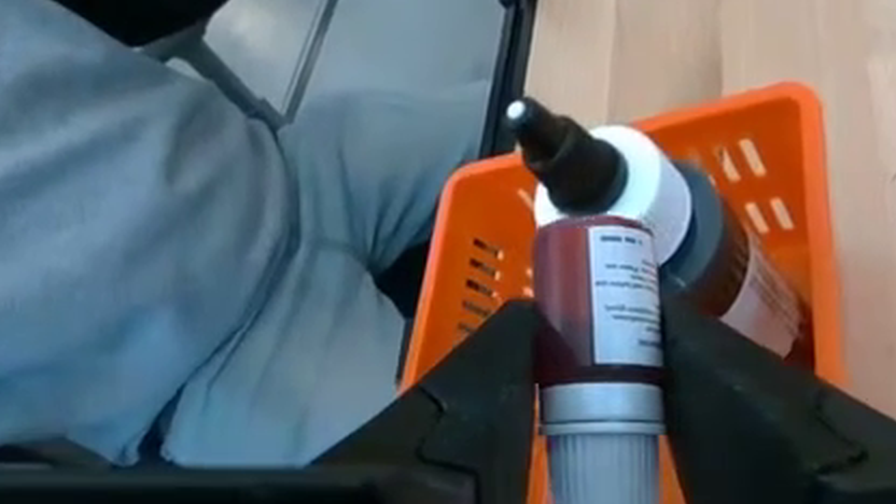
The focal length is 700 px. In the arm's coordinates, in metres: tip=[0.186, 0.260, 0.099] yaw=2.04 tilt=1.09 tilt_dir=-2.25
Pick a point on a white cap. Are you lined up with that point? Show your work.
White cap: at (602, 459)
Spot straight below the gripper: (590, 325)
Offset right in the image ≈ 0.004 m
Offset up in the image ≈ -0.022 m
Image right, in the arm's axes = (cos(yaw), sin(yaw)) = (cos(2.04), sin(2.04)) = (-0.452, 0.892)
Image up, in the arm's axes = (-sin(yaw), cos(yaw)) = (-0.892, -0.452)
Move = offset right × image right + offset up × image up = 0.004 × (-0.452, 0.892) + (-0.022) × (-0.892, -0.452) = (0.018, 0.014) m
New position = tip + move = (0.186, 0.260) + (0.018, 0.014) = (0.204, 0.274) m
Length of the move = √(0.018² + 0.014²) = 0.023 m
Lined up (within 0.02 m)? 0.023 ≥ 0.02, so no
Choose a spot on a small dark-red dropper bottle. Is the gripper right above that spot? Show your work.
Small dark-red dropper bottle: at (599, 300)
Spot straight below the gripper: (590, 325)
Offset right in the image ≈ 0.008 m
Offset up in the image ≈ -0.003 m
Image right, in the arm's axes = (cos(yaw), sin(yaw)) = (cos(2.04), sin(2.04)) = (-0.452, 0.892)
Image up, in the arm's axes = (-sin(yaw), cos(yaw)) = (-0.892, -0.452)
Move = offset right × image right + offset up × image up = 0.008 × (-0.452, 0.892) + (-0.003) × (-0.892, -0.452) = (-0.001, 0.008) m
New position = tip + move = (0.186, 0.260) + (-0.001, 0.008) = (0.185, 0.268) m
Length of the move = √((-0.001)² + 0.008²) = 0.008 m
Lined up (within 0.02 m)? 0.008 < 0.02, so yes
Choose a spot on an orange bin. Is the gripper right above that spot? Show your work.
Orange bin: at (778, 138)
Spot straight below the gripper: (590, 325)
Offset right in the image ≈ 0.020 m
Offset up in the image ≈ 0.065 m
Image right, in the arm's axes = (cos(yaw), sin(yaw)) = (cos(2.04), sin(2.04)) = (-0.452, 0.892)
Image up, in the arm's axes = (-sin(yaw), cos(yaw)) = (-0.892, -0.452)
Move = offset right × image right + offset up × image up = 0.020 × (-0.452, 0.892) + 0.065 × (-0.892, -0.452) = (-0.067, -0.012) m
New position = tip + move = (0.186, 0.260) + (-0.067, -0.012) = (0.119, 0.248) m
Length of the move = √((-0.067)² + (-0.012)²) = 0.068 m
Lined up (within 0.02 m)? 0.068 ≥ 0.02, so no
